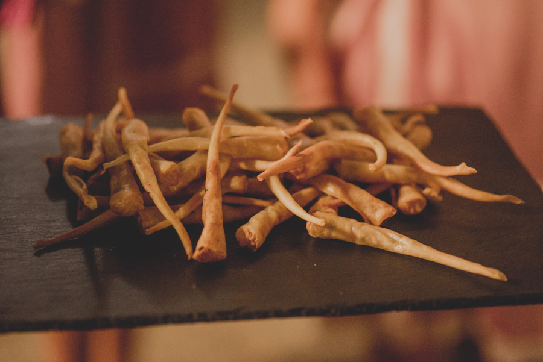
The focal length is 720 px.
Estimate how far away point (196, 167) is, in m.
0.36
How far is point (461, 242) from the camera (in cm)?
35.2
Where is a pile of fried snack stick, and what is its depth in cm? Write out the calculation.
Pixel: (258, 176)
Opposite edges: (44, 161), (519, 201)
Apparent span = sqrt((519 - 44)^2 + (201 - 161)^2) = 477 px
Actual span: about 24.0 cm
Depth = focal length * actual span / apparent span = 720 * 24.0 / 477 = 36.2 cm
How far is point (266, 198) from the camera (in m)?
0.37
